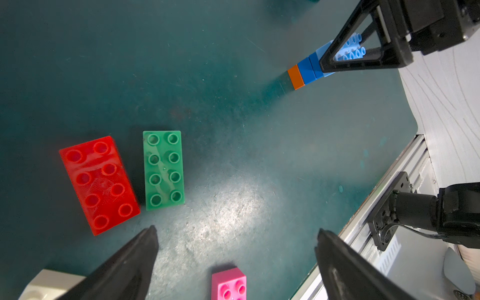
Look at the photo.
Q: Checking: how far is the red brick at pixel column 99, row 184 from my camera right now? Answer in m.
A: About 0.125 metres
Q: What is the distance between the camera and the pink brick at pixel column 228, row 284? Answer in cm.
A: About 16.1 centimetres
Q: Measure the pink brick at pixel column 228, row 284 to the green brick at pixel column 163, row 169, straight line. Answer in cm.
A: About 12.1 centimetres
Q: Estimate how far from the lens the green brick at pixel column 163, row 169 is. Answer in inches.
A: About 5.7 inches
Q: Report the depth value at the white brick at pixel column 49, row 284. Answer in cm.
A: About 11.2 centimetres
